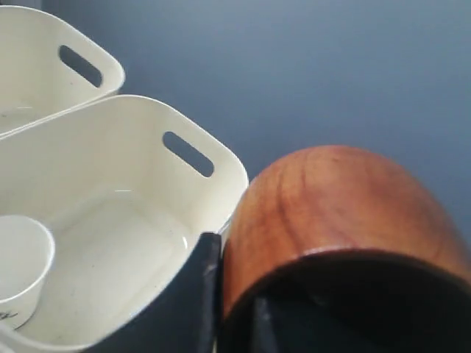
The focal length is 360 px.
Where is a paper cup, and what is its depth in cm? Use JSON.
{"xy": [22, 268], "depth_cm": 31.5}
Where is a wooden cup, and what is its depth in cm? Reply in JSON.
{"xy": [331, 213], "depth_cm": 8.2}
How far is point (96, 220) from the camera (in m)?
0.43
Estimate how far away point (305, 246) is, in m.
0.08
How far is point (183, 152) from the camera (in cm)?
47.6
